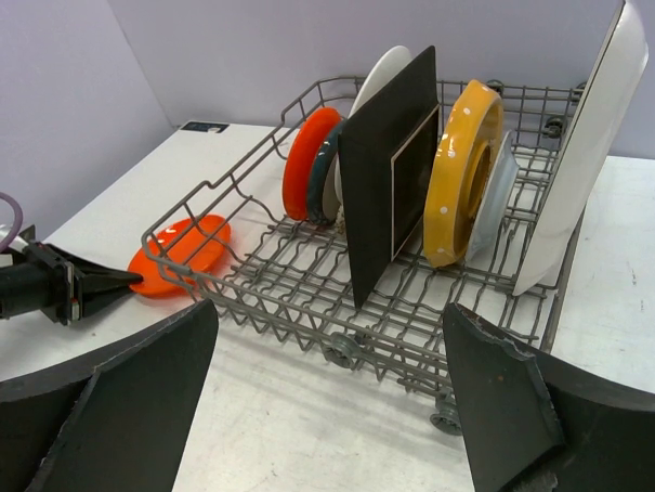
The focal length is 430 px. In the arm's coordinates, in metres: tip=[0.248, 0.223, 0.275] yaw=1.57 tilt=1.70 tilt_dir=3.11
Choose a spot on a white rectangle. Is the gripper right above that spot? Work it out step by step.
White rectangle: at (584, 152)
Where the gripper would land: below the image
Error right in the image ≈ 0.174 m
Error up in the image ≈ 0.193 m
Image right, in the arm's axes = (cos(yaw), sin(yaw)) = (cos(1.57), sin(1.57)) = (0.001, 1.000)
Image up, in the arm's axes = (-sin(yaw), cos(yaw)) = (-1.000, 0.001)
Move = error right × image right + error up × image up = 0.174 × (0.001, 1.000) + 0.193 × (-1.000, 0.001) = (-0.193, 0.174) m
New position = tip + move = (0.248, 0.223) + (-0.193, 0.174) = (0.055, 0.397) m
Length of the move = √((-0.193)² + 0.174²) = 0.260 m
Lined up (within 0.02 m)? 0.260 ≥ 0.02, so no
